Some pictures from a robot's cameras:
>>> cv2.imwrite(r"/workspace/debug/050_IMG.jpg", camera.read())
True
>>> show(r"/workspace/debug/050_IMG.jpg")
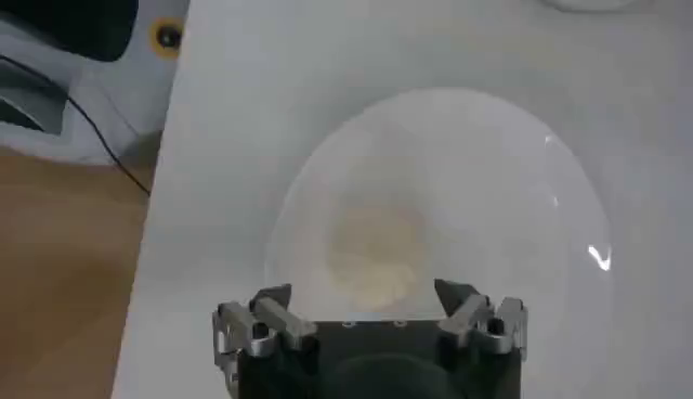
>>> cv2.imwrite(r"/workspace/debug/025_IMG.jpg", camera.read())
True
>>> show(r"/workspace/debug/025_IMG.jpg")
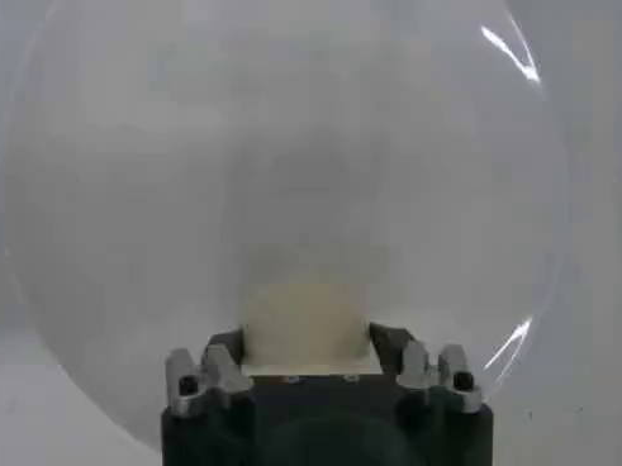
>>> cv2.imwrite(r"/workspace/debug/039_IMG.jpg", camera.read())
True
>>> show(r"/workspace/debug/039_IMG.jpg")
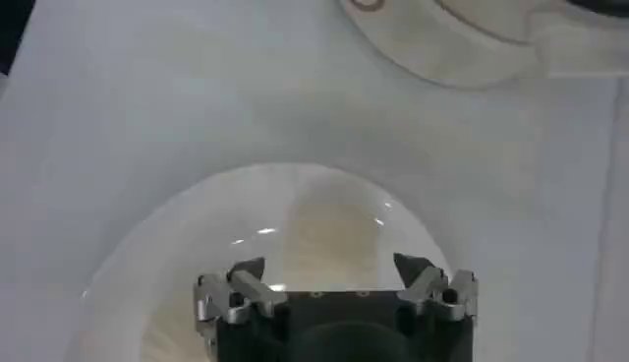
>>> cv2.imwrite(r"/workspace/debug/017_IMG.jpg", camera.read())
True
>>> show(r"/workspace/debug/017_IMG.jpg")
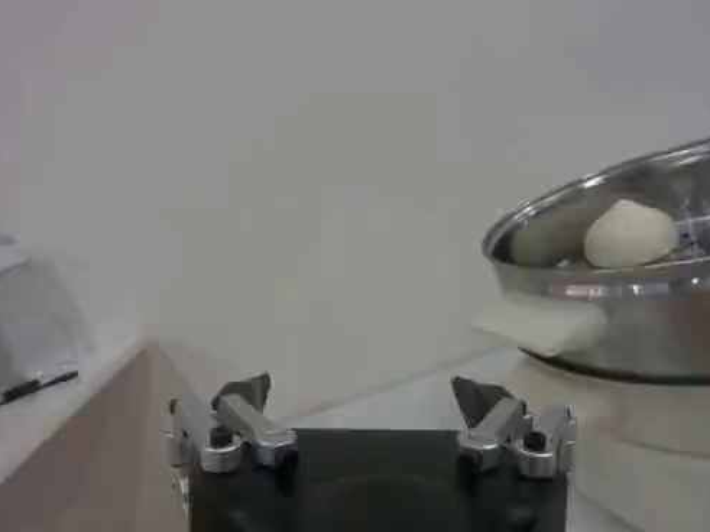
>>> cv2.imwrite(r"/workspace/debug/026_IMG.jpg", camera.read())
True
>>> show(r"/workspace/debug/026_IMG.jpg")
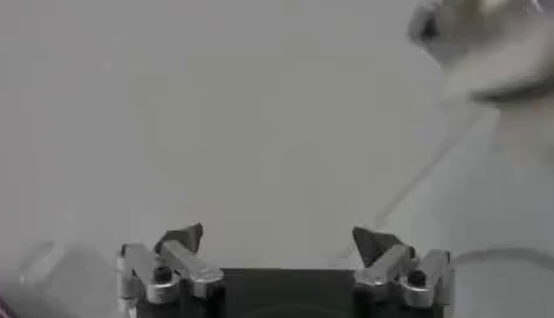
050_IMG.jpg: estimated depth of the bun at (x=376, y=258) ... 0.291m
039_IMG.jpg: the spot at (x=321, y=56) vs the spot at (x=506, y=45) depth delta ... 0.056m
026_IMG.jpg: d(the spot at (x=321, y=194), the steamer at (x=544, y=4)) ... 0.460m
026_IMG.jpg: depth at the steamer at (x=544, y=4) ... 0.226m
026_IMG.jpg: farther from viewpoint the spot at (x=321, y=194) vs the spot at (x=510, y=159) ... the spot at (x=321, y=194)
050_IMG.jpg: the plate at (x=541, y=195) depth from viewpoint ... 0.320m
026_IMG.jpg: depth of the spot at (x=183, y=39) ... 0.590m
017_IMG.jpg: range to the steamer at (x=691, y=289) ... 0.254m
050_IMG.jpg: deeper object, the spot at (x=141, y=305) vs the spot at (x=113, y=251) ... the spot at (x=113, y=251)
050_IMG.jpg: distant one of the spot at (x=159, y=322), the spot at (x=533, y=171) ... the spot at (x=533, y=171)
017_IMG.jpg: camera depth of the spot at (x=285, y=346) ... 0.704m
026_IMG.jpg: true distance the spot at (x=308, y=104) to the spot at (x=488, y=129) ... 0.269m
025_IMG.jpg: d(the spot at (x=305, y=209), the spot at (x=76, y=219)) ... 0.119m
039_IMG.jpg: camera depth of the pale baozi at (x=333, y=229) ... 0.269m
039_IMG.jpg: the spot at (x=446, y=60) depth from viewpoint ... 0.272m
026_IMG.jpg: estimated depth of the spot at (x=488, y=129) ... 0.582m
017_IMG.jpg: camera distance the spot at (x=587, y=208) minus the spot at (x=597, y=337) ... 0.192m
